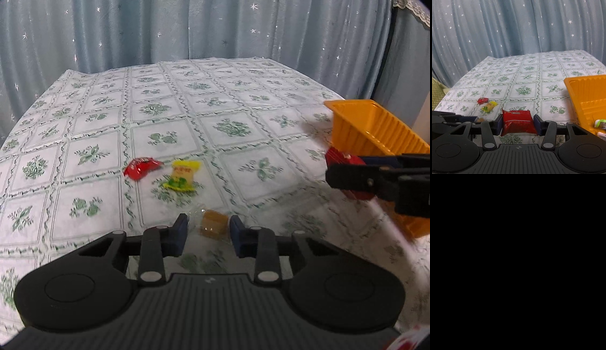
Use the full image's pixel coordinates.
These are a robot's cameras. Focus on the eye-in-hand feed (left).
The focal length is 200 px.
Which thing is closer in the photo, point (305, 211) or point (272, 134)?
point (305, 211)

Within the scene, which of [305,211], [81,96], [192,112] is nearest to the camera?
[305,211]

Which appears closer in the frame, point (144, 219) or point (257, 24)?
point (144, 219)

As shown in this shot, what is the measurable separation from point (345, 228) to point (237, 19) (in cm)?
74.3

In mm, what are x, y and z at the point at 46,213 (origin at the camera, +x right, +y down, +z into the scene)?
(-177, 47, 161)

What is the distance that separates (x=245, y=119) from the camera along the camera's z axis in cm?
30.5

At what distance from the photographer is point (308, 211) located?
0.19m

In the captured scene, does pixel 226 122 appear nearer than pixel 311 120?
Yes

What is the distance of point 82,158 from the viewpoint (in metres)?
0.22

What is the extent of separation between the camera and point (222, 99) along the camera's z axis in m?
0.35

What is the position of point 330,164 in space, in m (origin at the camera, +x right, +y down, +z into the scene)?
(0.090, -0.004, 0.129)

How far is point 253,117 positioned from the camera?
31.2cm

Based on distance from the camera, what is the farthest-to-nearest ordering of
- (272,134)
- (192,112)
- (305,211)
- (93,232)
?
(192,112) → (272,134) → (305,211) → (93,232)

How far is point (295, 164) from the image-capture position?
0.24 m

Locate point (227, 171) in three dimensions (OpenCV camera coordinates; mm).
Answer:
(20, 0, 224)

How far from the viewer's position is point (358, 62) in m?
0.84

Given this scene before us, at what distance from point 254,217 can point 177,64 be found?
0.52 m

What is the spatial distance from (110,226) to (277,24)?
3.000 feet

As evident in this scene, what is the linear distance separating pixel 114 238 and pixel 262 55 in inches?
32.23

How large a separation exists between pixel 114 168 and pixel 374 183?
0.25m

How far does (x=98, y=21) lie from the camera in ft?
1.42

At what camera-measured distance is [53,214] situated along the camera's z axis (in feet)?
0.53

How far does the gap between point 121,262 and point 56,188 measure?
18.2 centimetres
